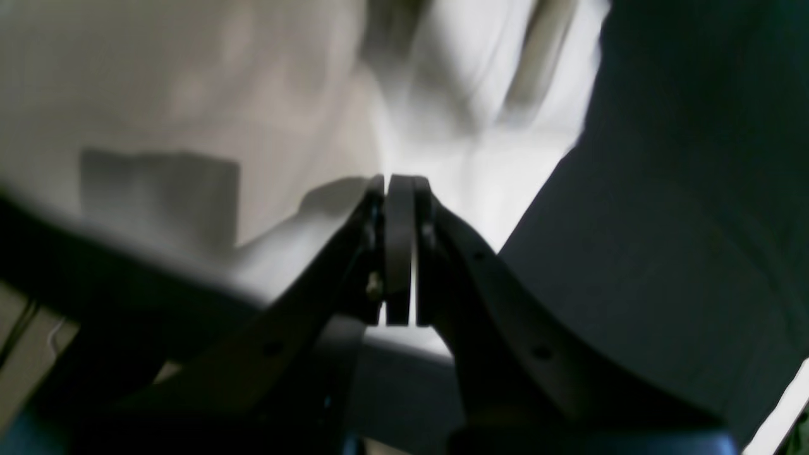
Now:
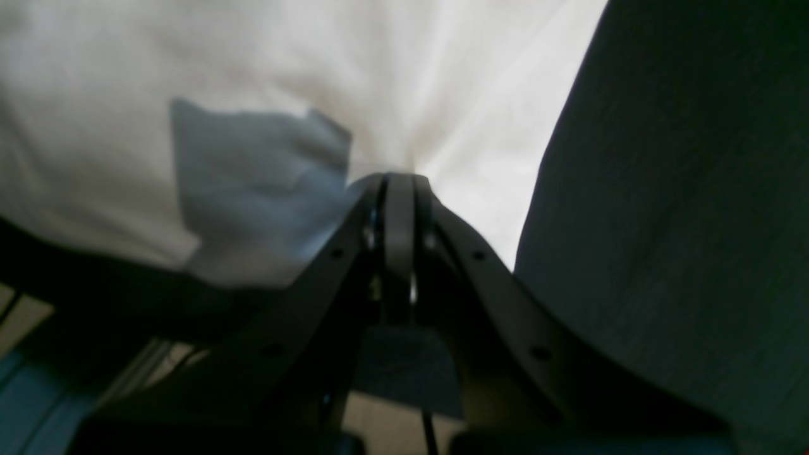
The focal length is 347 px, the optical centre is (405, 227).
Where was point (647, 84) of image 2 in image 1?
[543, 231]
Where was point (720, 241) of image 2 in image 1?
[583, 321]
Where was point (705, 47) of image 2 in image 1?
[572, 215]
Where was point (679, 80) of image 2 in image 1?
[559, 230]
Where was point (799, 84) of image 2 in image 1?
[619, 237]
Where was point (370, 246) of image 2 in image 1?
on the gripper
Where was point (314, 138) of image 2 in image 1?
hidden
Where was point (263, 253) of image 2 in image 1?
hidden
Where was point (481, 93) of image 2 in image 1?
hidden
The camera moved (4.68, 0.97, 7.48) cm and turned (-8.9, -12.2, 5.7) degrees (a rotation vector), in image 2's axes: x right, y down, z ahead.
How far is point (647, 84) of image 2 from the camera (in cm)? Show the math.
Same point in image 1: (543, 231)
Lens distortion: small
With the camera's turn undone = (543, 231) rotated by (8.9, 12.2, -5.7) degrees = (638, 154)
Shift in y = 154 − 84 = 70 px
Pixels from centre = 154 − 227 = -73 px
Depth = (focal length × move down − pixels from centre × move ahead) ÷ shift = (347 × 0.97 − (-73) × 7.48) ÷ 70 = (336.59 − (-546.04)) ÷ 70 = 882.63 ÷ 70 = 12.6 cm
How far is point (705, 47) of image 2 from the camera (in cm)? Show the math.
Same point in image 1: (572, 215)
Lens distortion: small
With the camera's turn undone = (572, 215) rotated by (8.9, 12.2, -5.7) degrees = (675, 131)
Shift in y = 131 − 47 = 84 px
Pixels from centre = 131 − 227 = -96 px
Depth = (focal length × move down − pixels from centre × move ahead) ÷ shift = (347 × 0.97 − (-96) × 7.48) ÷ 84 = (336.59 − (-718.08)) ÷ 84 = 1054.67 ÷ 84 = 12.6 cm
